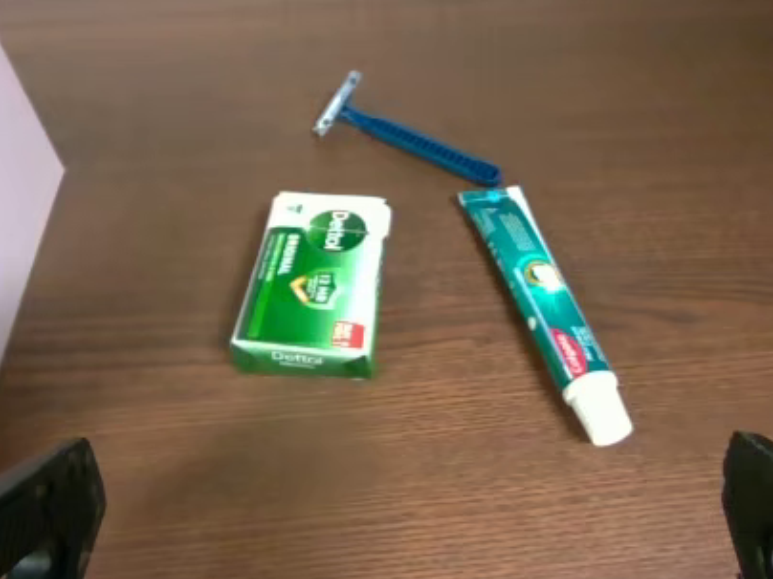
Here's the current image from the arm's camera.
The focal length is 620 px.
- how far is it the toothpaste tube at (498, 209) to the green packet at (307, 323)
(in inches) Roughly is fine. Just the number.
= 5
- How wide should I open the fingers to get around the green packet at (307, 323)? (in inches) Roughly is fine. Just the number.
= 2
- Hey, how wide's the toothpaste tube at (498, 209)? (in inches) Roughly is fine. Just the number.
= 1
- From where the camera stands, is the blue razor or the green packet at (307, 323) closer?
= green packet
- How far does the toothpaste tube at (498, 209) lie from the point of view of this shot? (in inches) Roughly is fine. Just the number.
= 13
